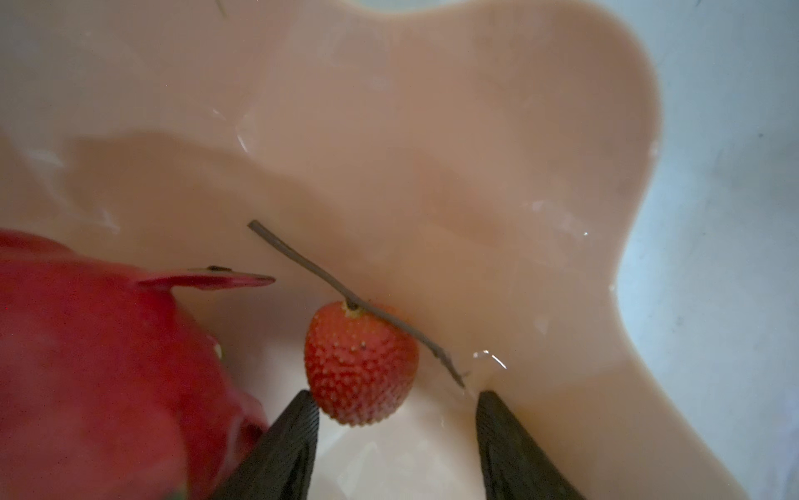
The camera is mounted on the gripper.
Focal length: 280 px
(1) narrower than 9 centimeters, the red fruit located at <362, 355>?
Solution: yep
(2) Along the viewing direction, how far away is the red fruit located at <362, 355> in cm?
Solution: 9.0 centimeters
